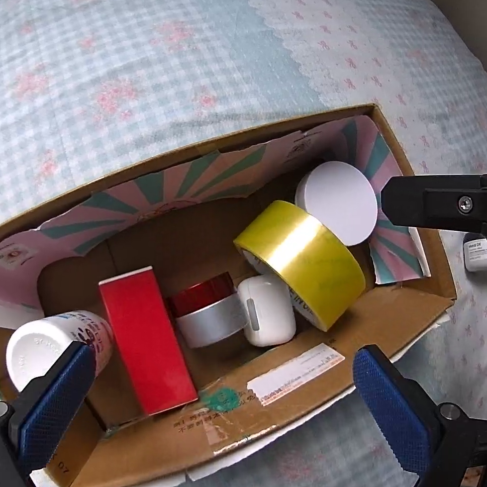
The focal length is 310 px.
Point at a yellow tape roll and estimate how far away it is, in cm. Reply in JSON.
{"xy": [284, 240], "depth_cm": 18.5}
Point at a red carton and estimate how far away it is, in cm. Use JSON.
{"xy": [146, 341], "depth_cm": 20.4}
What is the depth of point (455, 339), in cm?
28.6
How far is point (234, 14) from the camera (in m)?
0.28
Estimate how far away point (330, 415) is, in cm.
25.9
